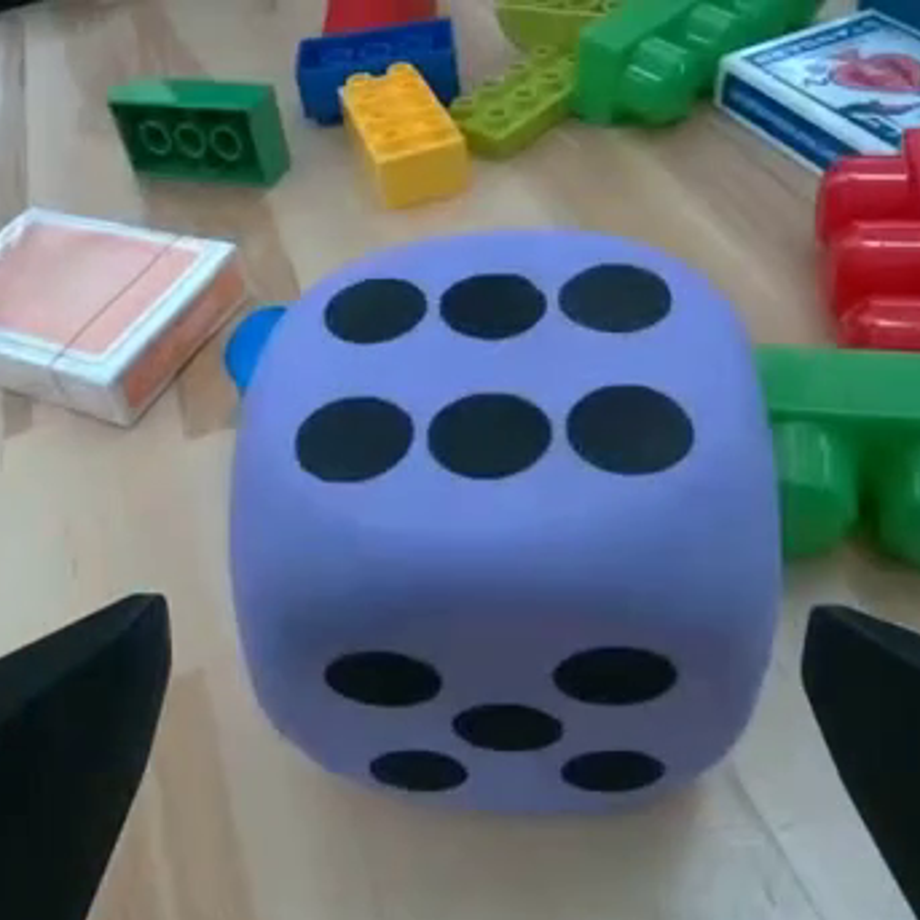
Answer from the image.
How far must the arm move sideways so the gripper is aligned with the blue brick at pixel (339, 54)? Use millimeters.
=> Left: 39 mm
Is the yellow brick at pixel (411, 143) within a radius of 110 mm around the gripper fingertips? True or false?
=> False
Measured only along the gripper's pointing direction, how far away from the fingertips is the blue brick at pixel (339, 54)? Use millimeters.
=> 290 mm
